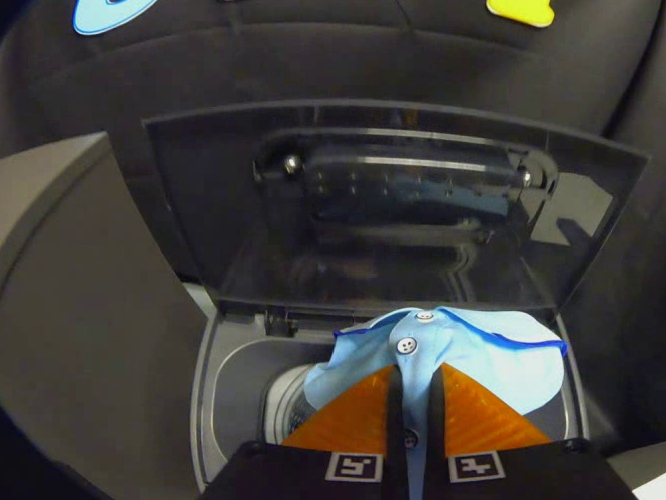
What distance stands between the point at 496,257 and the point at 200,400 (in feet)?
0.968

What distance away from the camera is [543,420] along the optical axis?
0.772 ft

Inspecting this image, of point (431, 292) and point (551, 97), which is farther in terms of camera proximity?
point (551, 97)

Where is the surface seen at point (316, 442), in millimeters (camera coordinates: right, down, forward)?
(-9, 66, 84)

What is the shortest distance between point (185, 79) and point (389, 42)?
415 mm

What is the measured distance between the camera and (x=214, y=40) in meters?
0.478

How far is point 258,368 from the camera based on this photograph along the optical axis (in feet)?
1.043

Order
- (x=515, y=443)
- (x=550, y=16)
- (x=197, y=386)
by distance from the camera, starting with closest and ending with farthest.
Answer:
(x=515, y=443) → (x=197, y=386) → (x=550, y=16)

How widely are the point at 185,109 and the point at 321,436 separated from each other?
2.373 ft

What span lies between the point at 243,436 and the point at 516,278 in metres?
0.315

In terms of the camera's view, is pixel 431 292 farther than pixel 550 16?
No

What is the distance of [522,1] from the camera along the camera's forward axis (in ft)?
1.193

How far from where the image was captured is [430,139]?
0.179 meters

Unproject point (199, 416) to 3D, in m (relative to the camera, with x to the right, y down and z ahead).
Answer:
(-0.128, 0.163, 0.236)

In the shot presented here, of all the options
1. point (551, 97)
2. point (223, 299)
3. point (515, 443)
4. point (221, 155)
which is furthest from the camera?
point (551, 97)

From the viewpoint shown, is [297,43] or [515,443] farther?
[297,43]

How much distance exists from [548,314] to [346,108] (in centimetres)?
30.6

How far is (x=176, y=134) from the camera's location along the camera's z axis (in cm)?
18.9

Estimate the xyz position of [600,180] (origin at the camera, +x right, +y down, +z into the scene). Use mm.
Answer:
(187, -57, 172)

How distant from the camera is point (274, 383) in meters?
0.344

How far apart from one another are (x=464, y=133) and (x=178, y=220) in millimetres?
218

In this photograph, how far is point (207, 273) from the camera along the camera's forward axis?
0.912 feet

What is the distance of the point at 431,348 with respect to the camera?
0.140 metres
